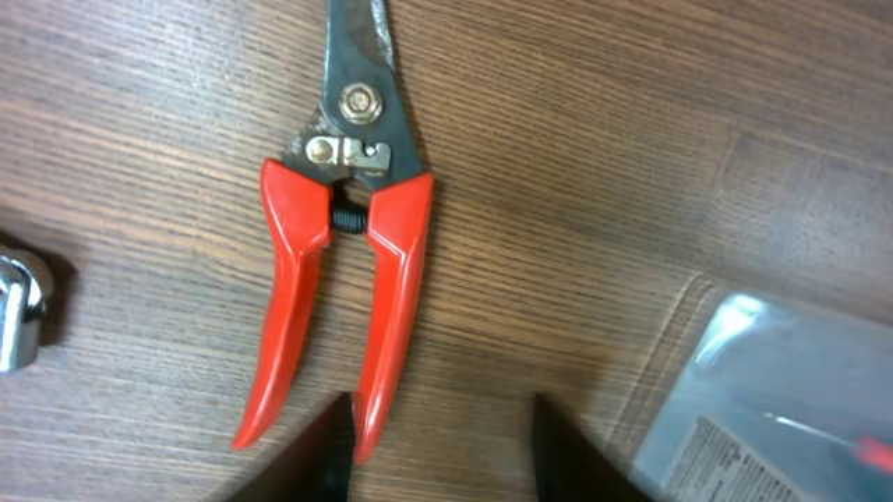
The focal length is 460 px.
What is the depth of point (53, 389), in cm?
15.0
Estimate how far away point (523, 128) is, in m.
0.148
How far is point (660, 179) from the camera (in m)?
0.157
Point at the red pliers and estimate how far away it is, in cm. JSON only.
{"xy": [355, 145], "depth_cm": 13.2}
